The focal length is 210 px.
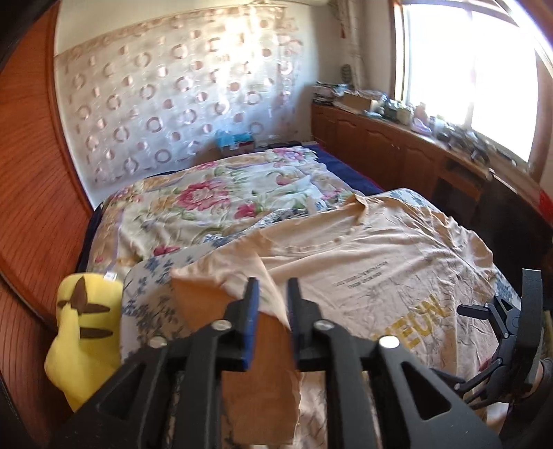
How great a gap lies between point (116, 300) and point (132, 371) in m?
0.48

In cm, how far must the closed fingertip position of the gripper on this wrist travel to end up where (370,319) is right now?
18.1

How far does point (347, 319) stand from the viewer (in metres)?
0.24

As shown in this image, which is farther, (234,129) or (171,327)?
(234,129)

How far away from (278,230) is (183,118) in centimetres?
176.7

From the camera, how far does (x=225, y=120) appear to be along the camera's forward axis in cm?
175.6

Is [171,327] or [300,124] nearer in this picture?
[171,327]

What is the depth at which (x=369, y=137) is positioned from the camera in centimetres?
149.0

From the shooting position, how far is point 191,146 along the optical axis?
1.75 m

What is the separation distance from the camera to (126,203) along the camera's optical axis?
0.94m

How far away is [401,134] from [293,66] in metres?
1.25

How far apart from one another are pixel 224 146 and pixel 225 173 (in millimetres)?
727

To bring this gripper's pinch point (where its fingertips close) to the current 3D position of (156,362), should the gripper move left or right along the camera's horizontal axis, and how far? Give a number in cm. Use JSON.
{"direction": "left", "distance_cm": 3.9}

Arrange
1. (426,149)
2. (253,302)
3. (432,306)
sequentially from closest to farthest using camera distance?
1. (253,302)
2. (432,306)
3. (426,149)

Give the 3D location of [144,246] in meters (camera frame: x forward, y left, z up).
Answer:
(0.723, 0.512, -0.066)

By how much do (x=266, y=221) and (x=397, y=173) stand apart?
117.5cm

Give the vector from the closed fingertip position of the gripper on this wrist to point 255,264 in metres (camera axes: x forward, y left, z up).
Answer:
(0.170, 0.028, -0.015)

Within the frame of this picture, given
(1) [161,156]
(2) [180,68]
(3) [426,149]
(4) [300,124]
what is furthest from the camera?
(4) [300,124]

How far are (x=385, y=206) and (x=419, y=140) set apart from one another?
44.36 inches

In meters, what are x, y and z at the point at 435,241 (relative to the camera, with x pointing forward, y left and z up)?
(0.322, -0.307, -0.023)

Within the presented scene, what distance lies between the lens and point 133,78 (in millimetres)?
1126

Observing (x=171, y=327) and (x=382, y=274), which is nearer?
(x=171, y=327)

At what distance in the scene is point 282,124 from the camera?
77.77 inches

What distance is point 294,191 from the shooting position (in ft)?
3.25

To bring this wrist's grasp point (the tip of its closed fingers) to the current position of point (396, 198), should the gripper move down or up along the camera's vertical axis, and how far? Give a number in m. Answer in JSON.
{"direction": "up", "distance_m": 0.110}

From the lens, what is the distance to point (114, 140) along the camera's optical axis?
1.35 m

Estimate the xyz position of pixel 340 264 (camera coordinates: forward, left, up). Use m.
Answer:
(0.307, -0.098, -0.052)
